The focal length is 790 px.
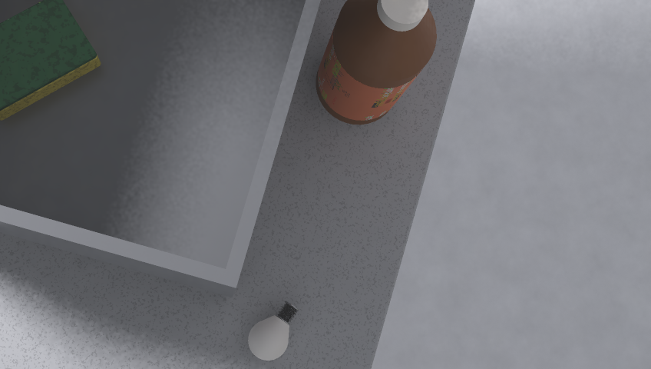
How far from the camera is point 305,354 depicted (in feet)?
2.053

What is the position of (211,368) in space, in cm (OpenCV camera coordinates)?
(-8.8, 14.2, 61.5)

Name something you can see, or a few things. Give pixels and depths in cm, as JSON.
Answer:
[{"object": "bottle", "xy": [374, 57], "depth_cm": 52.5}, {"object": "bulb", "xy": [272, 334], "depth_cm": 59.6}]

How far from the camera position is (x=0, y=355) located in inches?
23.53

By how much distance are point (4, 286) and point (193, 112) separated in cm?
19.7

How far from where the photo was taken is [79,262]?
2.020 ft

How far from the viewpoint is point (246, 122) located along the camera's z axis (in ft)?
2.123

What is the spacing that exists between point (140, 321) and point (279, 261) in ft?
0.382

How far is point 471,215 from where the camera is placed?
4.884ft

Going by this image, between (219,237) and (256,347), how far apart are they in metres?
0.092

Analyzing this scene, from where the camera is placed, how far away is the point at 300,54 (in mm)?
435

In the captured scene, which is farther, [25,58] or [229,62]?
[229,62]

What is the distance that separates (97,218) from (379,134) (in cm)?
23.7

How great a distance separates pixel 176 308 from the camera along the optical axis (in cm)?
61.9

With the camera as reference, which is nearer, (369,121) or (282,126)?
(282,126)

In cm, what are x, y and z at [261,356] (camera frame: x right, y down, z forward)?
(-4.8, 12.9, 59.8)

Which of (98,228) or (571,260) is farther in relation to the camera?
(571,260)

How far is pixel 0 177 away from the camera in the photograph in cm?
61.6
